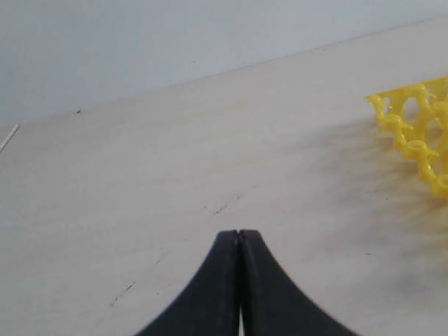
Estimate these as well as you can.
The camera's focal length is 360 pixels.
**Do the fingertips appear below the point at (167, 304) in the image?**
no

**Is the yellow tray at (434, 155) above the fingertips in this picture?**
yes

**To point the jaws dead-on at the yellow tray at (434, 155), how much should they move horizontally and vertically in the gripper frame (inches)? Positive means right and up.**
(7.1, -1.6)

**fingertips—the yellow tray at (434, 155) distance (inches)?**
11.1

